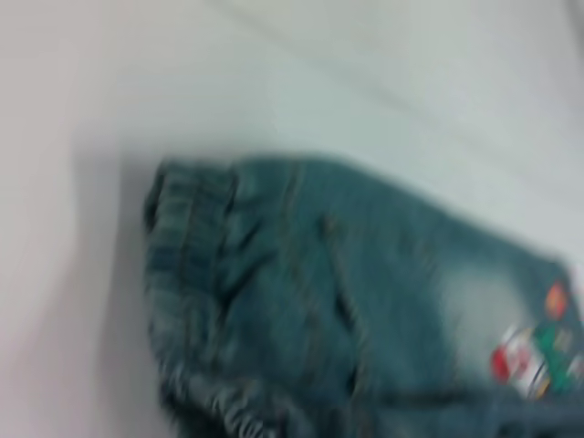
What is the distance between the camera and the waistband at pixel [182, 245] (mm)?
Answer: approx. 268 millimeters
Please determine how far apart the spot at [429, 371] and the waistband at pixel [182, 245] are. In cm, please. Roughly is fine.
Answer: approx. 19 centimeters
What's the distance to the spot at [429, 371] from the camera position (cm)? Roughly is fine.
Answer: approx. 37 centimeters
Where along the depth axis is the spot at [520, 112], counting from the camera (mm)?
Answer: approx. 685 millimeters
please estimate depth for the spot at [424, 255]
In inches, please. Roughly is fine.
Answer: approx. 16 inches
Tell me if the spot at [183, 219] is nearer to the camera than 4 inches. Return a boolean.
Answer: false
